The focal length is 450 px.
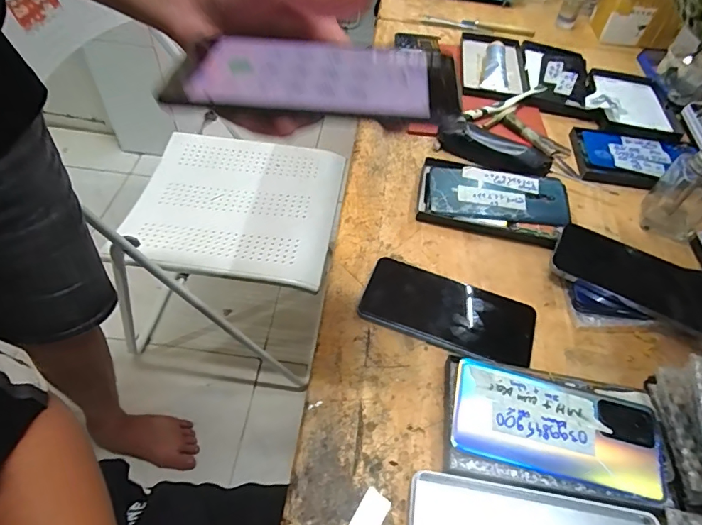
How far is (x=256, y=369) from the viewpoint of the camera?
111.4cm

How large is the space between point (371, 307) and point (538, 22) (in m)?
0.672

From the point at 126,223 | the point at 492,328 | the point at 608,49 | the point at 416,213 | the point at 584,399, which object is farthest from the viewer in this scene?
the point at 126,223

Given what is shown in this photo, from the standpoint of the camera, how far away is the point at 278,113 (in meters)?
0.230

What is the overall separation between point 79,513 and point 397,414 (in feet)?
0.752

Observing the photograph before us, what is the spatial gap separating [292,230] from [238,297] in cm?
44.0

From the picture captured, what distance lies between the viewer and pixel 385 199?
0.529 metres

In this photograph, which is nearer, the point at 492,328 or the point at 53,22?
the point at 492,328

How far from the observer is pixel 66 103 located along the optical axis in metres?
1.426

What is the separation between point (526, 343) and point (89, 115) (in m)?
1.567

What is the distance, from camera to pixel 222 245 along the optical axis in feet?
2.712

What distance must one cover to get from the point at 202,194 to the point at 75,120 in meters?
0.913

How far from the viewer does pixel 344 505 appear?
33.0cm

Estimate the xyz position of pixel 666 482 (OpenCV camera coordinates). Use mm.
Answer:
(235, 164, 336)

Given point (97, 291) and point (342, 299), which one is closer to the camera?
point (342, 299)

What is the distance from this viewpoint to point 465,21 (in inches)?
30.78

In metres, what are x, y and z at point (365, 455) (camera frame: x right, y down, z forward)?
(0.011, 0.152, 0.354)

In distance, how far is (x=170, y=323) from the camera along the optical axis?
3.761ft

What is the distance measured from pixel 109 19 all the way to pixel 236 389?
79.3 centimetres

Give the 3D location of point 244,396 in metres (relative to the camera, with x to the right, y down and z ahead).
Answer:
(-0.255, 0.323, 1.083)

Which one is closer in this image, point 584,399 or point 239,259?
point 584,399

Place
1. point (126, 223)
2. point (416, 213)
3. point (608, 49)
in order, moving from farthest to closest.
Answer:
point (126, 223), point (608, 49), point (416, 213)

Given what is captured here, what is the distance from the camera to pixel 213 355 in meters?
1.123
